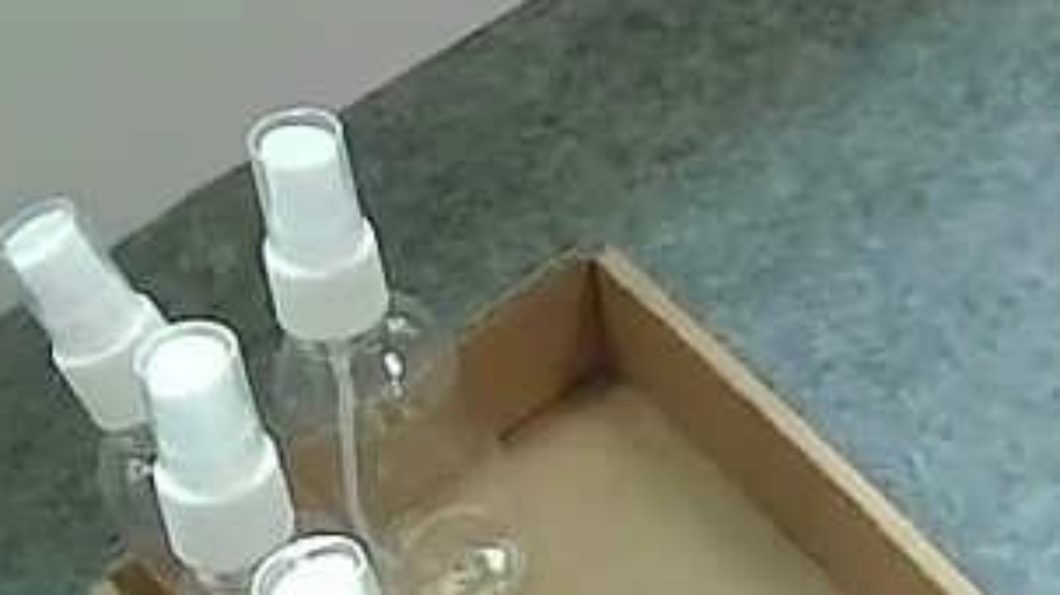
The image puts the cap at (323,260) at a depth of 32.6 cm.
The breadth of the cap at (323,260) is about 1.9 cm.
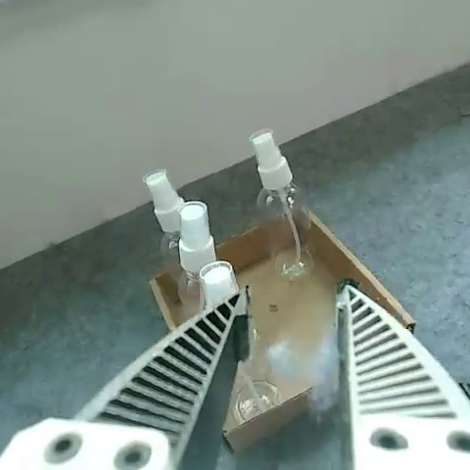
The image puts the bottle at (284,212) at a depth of 34.5 cm.
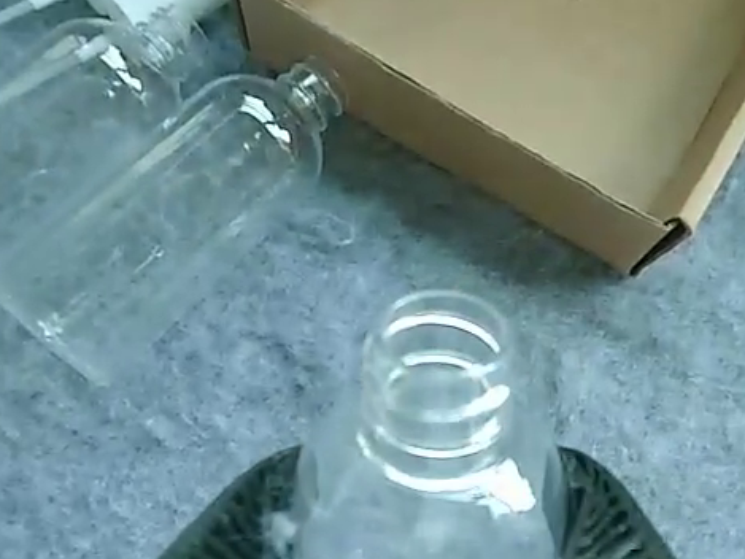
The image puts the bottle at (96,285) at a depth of 21.2 cm.
